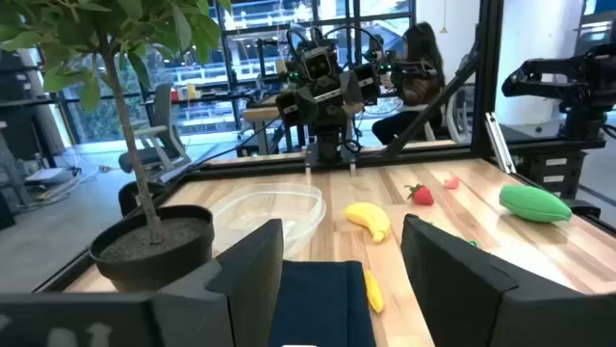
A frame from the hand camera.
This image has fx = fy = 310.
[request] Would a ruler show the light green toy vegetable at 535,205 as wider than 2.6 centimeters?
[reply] yes
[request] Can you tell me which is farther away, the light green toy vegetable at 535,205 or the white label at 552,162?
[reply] white label
